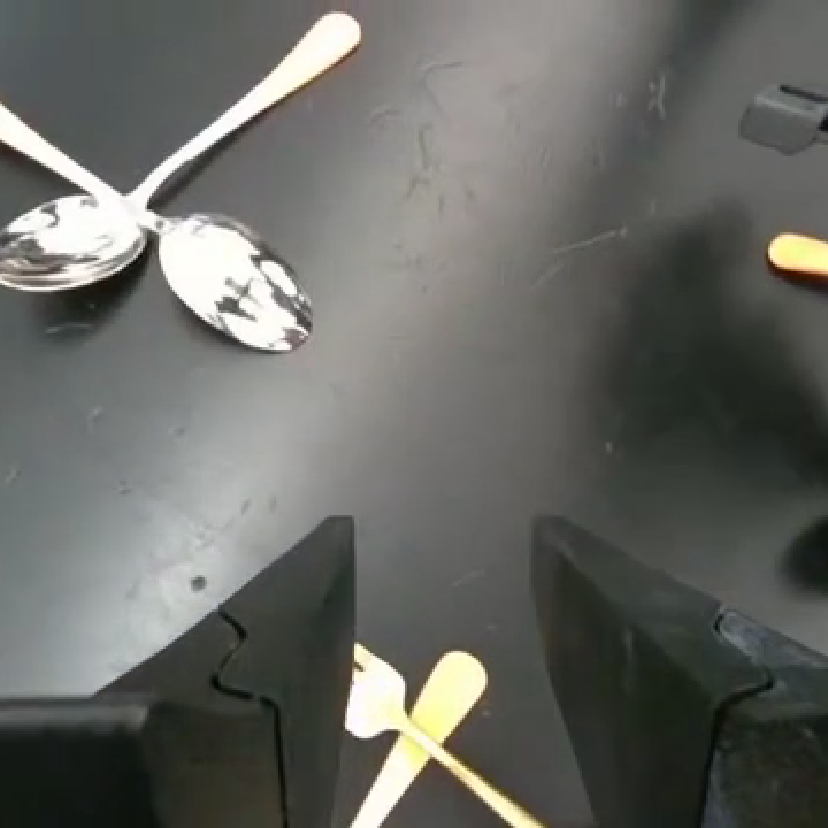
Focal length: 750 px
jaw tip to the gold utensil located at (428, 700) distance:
167 millimeters
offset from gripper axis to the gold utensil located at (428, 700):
right by 7 millimeters, down by 123 millimeters
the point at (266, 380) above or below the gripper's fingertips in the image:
above
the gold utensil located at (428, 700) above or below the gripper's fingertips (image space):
below
